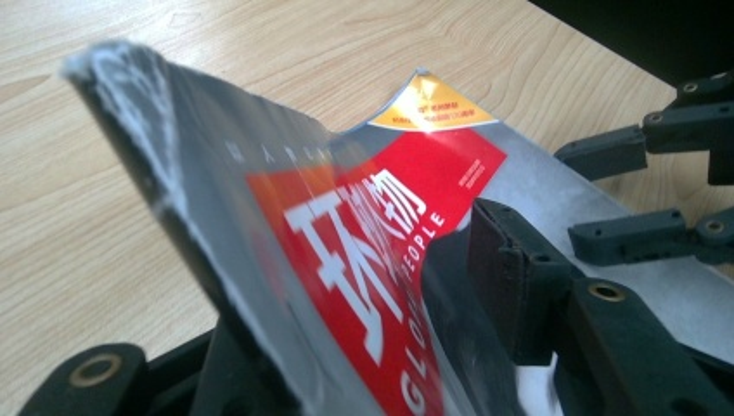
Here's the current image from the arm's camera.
(1) I'm checking: point (440, 245) further than 34 cm from the camera?
Solution: No
(2) Which is the more faraway one, point (381, 40) or point (475, 113)?
Solution: point (381, 40)
(3) How do point (423, 311) and point (563, 321) compare, which is closer to the camera?
Solution: point (563, 321)
(4) camera to point (416, 160) longer than camera to point (551, 97)?
Solution: No
